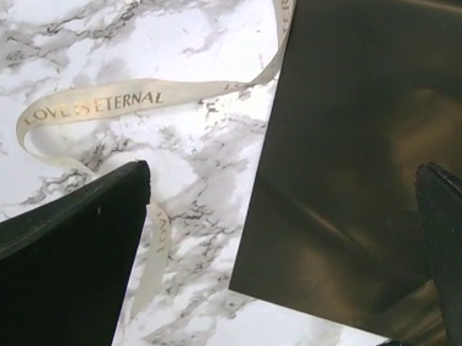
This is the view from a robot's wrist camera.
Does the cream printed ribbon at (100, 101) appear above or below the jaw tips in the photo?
above
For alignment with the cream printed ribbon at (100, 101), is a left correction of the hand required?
yes
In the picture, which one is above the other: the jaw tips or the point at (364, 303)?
the jaw tips
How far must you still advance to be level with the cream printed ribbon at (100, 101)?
6.1 inches
